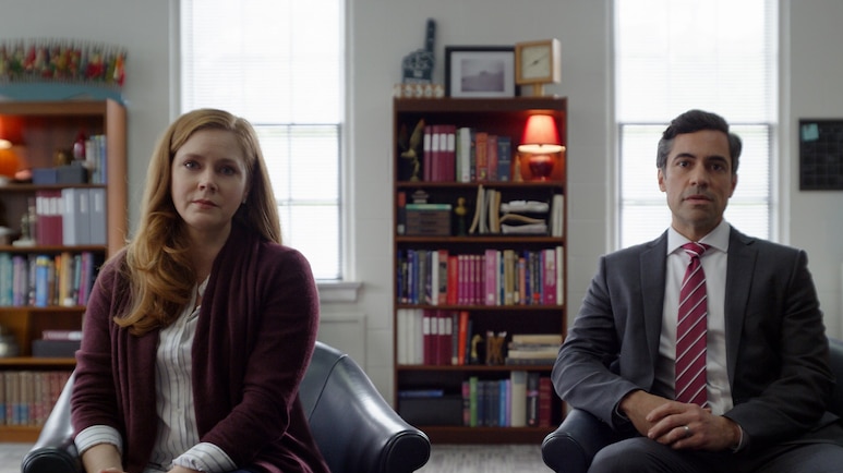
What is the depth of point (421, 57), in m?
5.000
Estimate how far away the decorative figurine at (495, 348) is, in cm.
502.0
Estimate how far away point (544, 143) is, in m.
4.957
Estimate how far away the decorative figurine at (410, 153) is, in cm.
498.8
